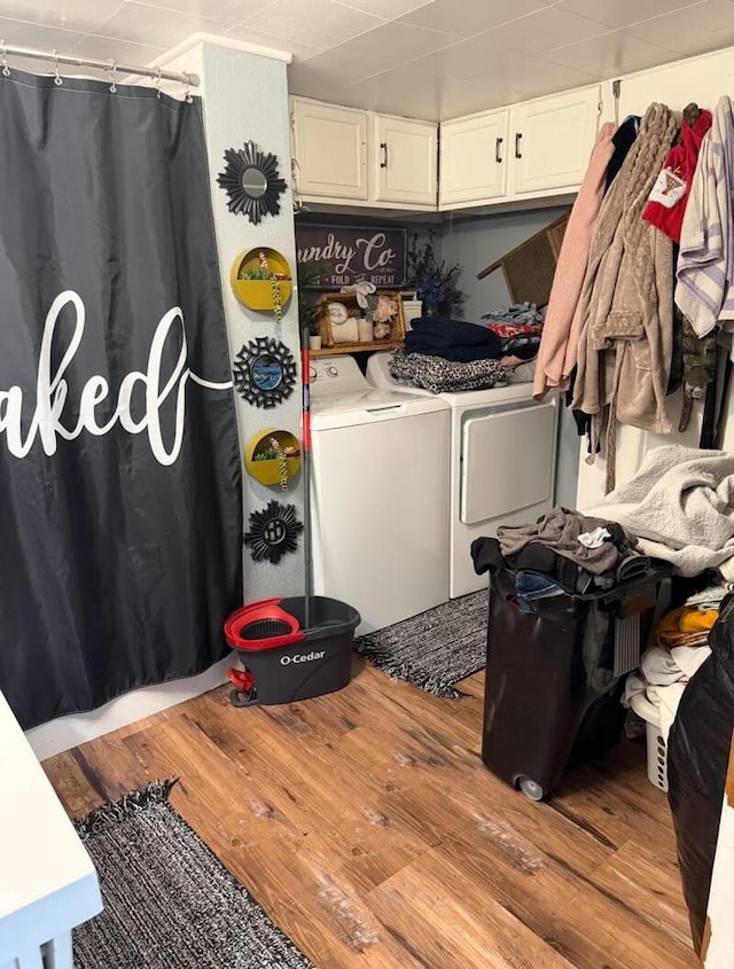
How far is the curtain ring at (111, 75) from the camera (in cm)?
193.8
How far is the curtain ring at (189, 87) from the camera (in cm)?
209.2
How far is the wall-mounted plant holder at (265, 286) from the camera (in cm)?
231.8
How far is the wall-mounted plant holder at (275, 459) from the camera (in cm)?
247.1
